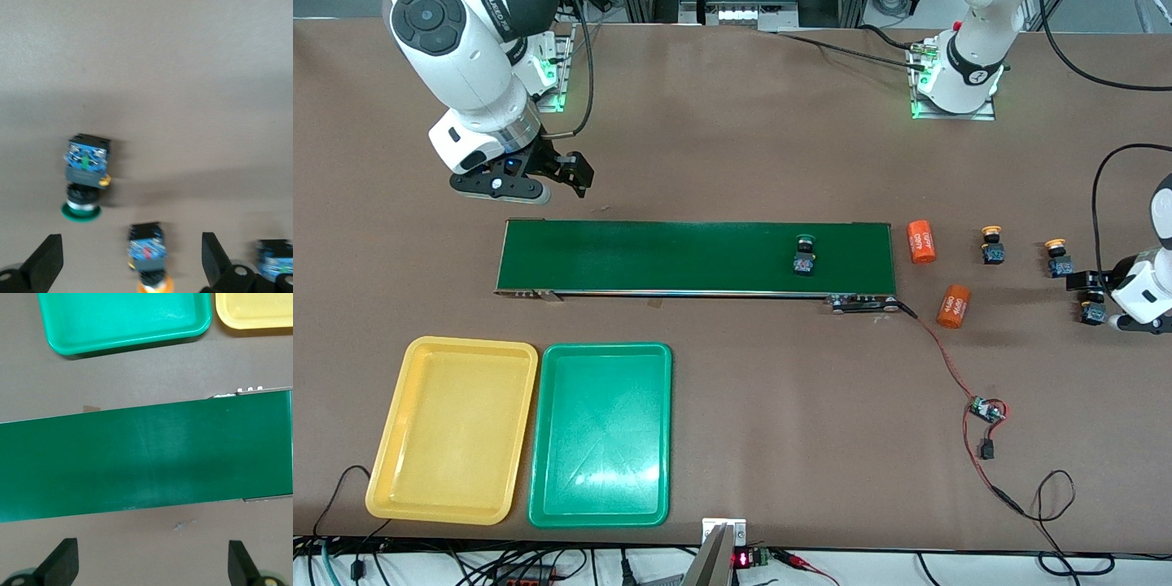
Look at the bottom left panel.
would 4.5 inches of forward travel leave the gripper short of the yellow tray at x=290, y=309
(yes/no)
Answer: yes
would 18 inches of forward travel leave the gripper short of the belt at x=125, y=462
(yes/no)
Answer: no
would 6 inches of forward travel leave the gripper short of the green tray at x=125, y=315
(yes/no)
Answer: yes
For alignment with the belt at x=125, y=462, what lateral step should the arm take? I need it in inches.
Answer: left by 2.2 inches
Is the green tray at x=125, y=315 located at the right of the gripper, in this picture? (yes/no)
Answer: no
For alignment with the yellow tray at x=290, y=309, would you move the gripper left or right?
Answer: right
